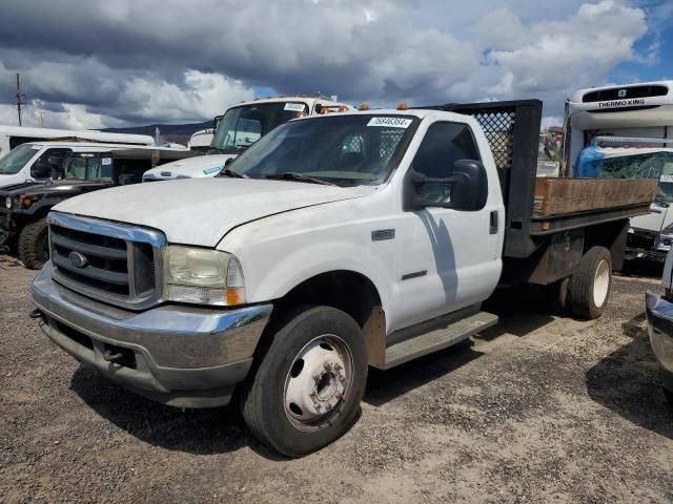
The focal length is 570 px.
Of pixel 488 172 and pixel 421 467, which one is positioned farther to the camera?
pixel 488 172

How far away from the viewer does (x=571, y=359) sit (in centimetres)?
503

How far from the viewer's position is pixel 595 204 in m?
5.70

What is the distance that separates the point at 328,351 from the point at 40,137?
17.1 meters

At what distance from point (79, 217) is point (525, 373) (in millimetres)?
3554

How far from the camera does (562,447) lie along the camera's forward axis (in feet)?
11.3

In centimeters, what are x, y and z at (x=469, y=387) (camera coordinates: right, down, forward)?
(101, 103, 429)

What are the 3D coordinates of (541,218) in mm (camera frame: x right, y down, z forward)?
(1717, -278, 4746)

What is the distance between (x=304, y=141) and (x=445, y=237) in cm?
130

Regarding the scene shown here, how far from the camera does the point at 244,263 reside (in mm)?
2721

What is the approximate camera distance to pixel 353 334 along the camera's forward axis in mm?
3330

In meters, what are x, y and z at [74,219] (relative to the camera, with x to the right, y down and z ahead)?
(-1.51, -0.18, 3.26)

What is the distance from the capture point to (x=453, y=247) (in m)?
4.10

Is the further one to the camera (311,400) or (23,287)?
(23,287)

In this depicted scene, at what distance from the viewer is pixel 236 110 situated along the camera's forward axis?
9.26 metres

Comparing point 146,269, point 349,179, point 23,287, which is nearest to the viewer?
point 146,269

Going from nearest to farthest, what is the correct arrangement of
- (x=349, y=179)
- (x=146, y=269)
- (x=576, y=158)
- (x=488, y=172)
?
(x=146, y=269) → (x=349, y=179) → (x=488, y=172) → (x=576, y=158)

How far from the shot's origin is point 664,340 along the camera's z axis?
3564mm

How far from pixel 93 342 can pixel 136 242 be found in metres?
0.64

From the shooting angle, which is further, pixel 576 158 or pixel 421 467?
pixel 576 158

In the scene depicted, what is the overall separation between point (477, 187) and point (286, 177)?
128cm

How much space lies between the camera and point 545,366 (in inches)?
190

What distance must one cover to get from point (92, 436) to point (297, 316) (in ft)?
4.93
